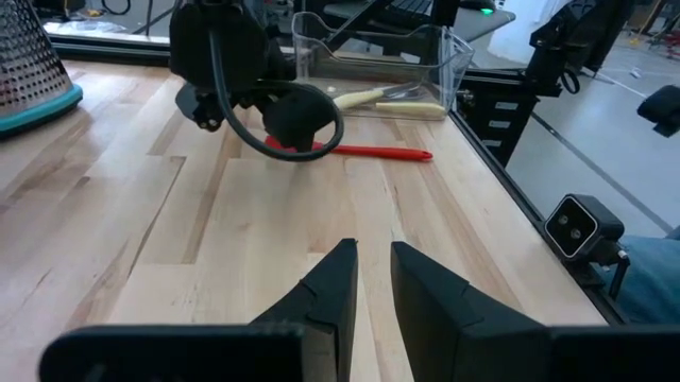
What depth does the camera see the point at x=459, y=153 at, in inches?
Its depth is about 18.5 inches.
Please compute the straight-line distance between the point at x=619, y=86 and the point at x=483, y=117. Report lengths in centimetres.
Straight line: 400.4 centimetres.
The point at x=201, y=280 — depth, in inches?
About 10.5 inches from the camera.
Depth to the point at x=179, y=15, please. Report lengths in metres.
Approximately 0.229 metres.
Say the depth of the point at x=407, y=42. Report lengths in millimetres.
629 millimetres from the camera.
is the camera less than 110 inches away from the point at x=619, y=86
no
